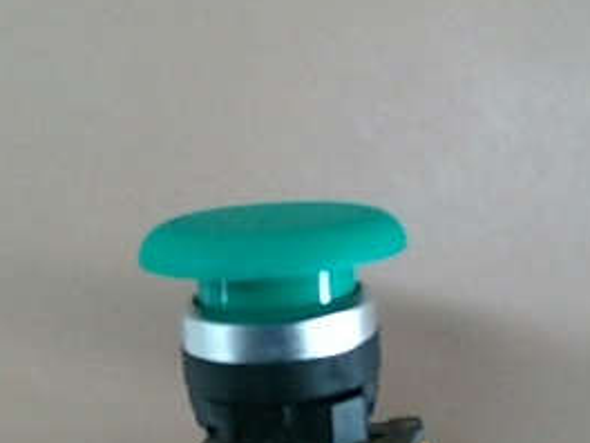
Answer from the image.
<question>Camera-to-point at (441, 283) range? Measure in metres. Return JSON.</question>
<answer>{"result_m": 0.33}</answer>
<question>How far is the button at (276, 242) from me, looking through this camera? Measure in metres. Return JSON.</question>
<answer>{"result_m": 0.12}</answer>
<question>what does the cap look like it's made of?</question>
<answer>Smooth plastic, by the look of it</answer>
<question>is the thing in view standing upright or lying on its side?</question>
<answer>It's upright, with the wide cap at the top.</answer>
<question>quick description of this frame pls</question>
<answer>A green mushroom-head push button with a silver ring and black base, in front of a plain beige-grey background.</answer>
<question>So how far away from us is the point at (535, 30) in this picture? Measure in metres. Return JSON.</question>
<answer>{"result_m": 0.33}</answer>
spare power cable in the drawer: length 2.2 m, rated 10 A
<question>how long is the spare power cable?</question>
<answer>The spare power cable is 2.2 m long.</answer>
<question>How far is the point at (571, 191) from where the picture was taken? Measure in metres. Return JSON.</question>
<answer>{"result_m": 0.32}</answer>
